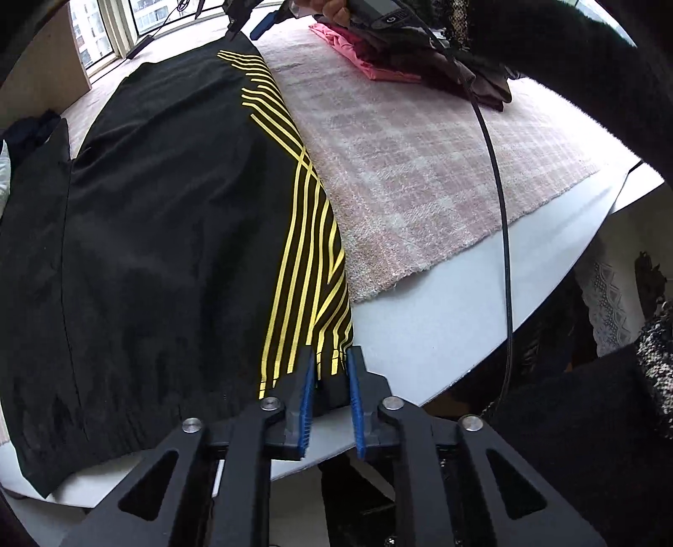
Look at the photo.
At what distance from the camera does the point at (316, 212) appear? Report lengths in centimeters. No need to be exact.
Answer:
15 cm
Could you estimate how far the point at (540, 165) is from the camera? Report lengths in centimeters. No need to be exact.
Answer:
25 cm
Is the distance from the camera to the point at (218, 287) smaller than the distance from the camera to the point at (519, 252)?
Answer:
yes
